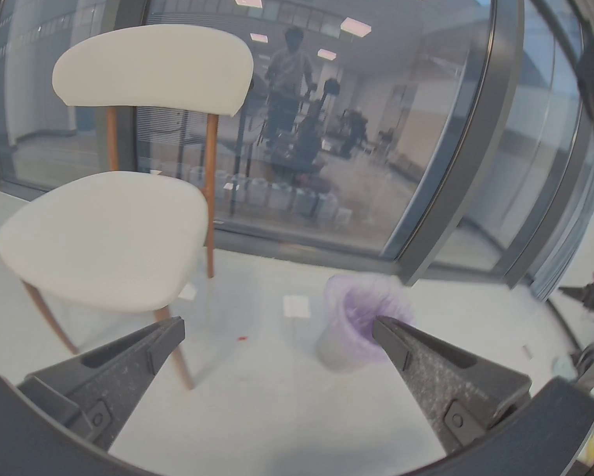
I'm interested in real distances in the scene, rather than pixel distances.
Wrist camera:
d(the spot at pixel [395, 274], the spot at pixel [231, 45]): 1265 millimetres
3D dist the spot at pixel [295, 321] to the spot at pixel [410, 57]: 1131 millimetres
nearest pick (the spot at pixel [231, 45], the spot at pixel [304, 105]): the spot at pixel [231, 45]
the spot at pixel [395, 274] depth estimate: 1150 millimetres
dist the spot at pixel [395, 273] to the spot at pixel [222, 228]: 997 millimetres
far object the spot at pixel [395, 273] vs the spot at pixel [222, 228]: the spot at pixel [395, 273]
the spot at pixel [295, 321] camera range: 749 millimetres
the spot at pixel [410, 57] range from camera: 573 millimetres
